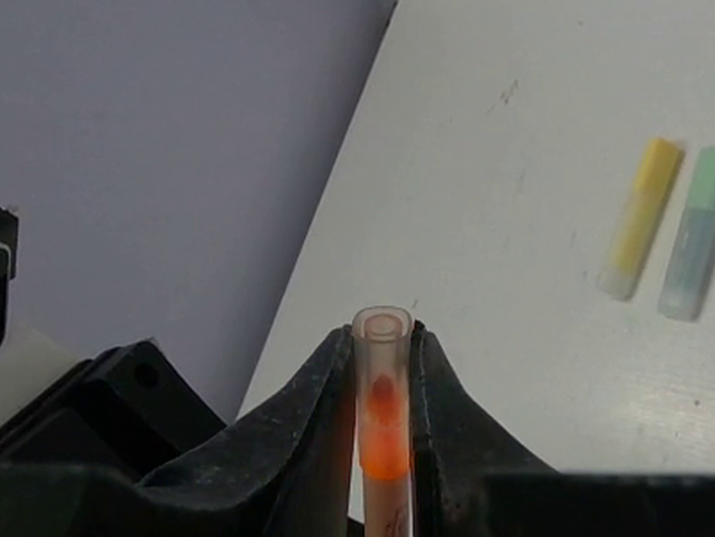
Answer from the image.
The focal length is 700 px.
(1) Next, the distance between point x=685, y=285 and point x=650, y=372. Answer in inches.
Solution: 2.4
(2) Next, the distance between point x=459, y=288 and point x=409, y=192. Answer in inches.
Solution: 5.7
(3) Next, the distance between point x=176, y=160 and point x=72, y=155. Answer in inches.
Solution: 4.3
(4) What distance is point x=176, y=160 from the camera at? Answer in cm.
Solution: 77.9
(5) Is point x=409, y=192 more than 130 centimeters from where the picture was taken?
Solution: no
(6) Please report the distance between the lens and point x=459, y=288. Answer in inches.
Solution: 23.7
